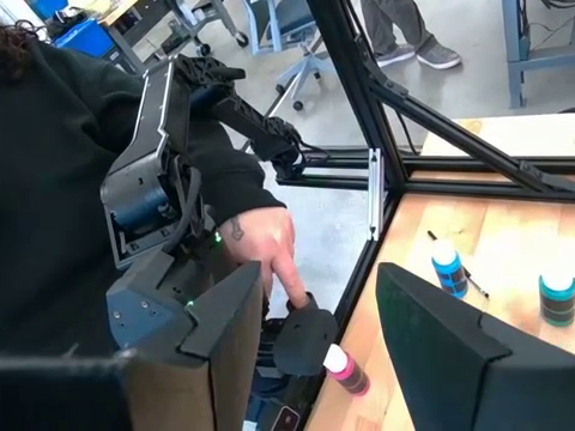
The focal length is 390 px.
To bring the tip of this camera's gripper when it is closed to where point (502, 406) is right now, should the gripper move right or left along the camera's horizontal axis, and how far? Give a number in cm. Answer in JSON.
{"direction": "right", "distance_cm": 2.0}

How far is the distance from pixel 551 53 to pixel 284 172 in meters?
1.472

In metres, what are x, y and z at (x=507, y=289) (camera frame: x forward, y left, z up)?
(0.507, -0.288, -0.096)

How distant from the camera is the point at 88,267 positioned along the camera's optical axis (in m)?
0.448

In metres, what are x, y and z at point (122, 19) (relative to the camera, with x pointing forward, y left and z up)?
(3.414, 1.463, 1.740)

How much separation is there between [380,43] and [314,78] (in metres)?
0.611

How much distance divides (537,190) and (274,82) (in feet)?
9.112

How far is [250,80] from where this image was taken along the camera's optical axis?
3309 millimetres

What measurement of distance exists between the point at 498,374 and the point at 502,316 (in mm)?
507

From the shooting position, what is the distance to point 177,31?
3.787 metres

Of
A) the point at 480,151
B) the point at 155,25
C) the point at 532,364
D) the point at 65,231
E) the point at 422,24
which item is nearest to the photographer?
the point at 532,364

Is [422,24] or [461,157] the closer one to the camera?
[461,157]

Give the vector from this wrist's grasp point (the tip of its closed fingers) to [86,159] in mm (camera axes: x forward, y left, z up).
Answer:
(341, 244, 82)

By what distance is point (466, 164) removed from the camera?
0.644 m

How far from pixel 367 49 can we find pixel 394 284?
1.681 feet

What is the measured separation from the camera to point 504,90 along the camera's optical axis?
188.0 cm

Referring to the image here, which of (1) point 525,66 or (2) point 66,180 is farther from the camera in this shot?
(1) point 525,66

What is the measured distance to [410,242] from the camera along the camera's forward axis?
626 mm

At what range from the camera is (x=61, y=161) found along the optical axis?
434 millimetres

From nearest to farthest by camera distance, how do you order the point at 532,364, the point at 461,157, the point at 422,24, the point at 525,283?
1. the point at 532,364
2. the point at 525,283
3. the point at 461,157
4. the point at 422,24

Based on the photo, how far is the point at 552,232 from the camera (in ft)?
1.727

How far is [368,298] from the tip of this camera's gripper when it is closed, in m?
0.512

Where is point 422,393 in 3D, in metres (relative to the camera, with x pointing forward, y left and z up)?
(0.080, -0.028, -0.036)

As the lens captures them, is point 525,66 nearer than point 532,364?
No

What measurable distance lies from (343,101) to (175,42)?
2.109 meters

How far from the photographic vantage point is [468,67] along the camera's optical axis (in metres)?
2.125

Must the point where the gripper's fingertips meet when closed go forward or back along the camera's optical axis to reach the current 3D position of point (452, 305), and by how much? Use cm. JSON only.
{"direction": "back", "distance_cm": 3.2}
